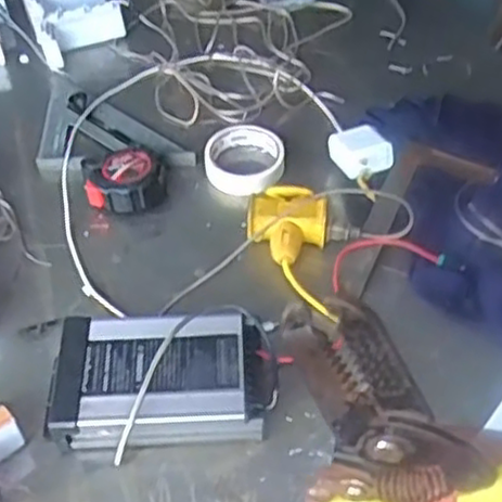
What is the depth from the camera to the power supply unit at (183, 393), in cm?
67.5
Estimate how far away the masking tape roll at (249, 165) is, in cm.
88.9
